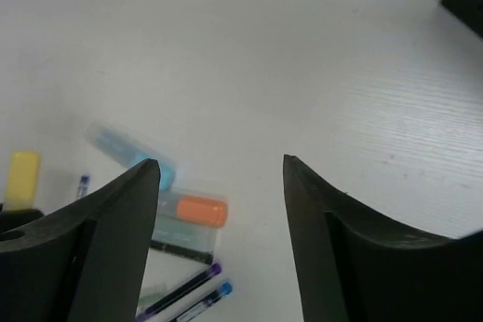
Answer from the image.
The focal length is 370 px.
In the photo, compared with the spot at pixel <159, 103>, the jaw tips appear lower.
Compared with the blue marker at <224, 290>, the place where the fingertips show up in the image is higher.
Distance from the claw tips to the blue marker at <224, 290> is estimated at 21.8 centimeters.
